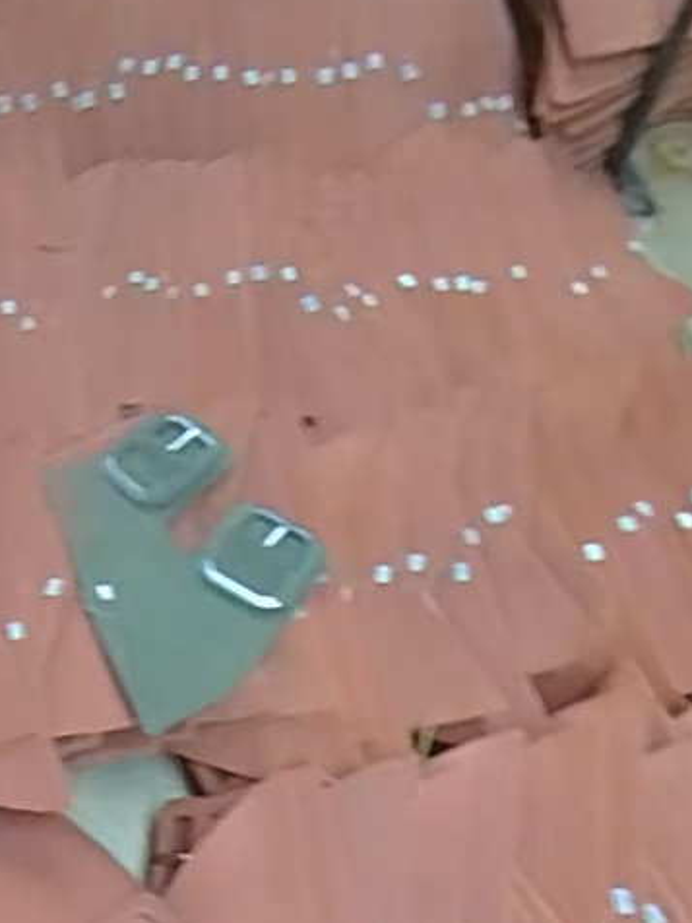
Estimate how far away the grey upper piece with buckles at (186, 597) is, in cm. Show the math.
Endpoints: (116, 433), (249, 675)
Physical size ~ 11.4 cm
Size in the image = sqrt((249 - 116)**2 + (675 - 433)**2) = 276 px
Focal length ~ 1140 px
Depth = focal length * physical size / size in the image = 1140 * 11.4 / 276 = 47.1 cm
